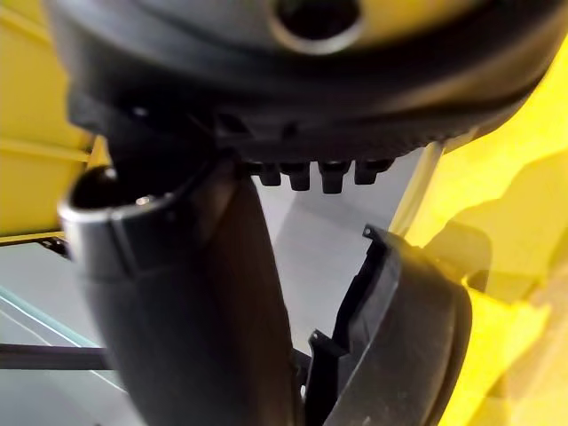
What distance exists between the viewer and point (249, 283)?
6.8 cm

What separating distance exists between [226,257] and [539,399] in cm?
11.4

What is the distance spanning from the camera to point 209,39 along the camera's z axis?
44mm

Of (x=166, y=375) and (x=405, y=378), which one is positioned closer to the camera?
(x=166, y=375)

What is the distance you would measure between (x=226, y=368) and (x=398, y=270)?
6.9 cm

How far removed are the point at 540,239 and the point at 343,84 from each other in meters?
0.112

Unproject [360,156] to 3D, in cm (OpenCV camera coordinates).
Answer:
(2.1, -1.8, 7.9)

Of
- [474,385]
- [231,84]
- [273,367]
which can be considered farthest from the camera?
[474,385]

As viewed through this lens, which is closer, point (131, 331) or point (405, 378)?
point (131, 331)

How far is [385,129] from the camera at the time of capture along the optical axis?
6.0 centimetres

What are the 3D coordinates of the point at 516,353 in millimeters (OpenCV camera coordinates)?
(84, 49, 99)

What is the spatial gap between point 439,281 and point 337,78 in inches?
3.43

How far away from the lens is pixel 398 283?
9.7 cm

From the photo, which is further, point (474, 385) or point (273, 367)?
point (474, 385)

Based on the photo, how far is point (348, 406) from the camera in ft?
0.290

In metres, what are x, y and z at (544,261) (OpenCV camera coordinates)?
(0.097, 0.016, 0.102)

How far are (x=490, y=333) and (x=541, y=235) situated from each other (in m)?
0.045

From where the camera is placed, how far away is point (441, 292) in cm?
10.0

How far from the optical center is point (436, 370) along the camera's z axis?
0.300ft

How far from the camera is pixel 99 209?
0.051 meters

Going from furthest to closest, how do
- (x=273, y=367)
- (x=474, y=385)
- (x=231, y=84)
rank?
(x=474, y=385), (x=273, y=367), (x=231, y=84)

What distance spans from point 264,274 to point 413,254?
0.066m

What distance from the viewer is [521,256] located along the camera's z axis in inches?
4.48
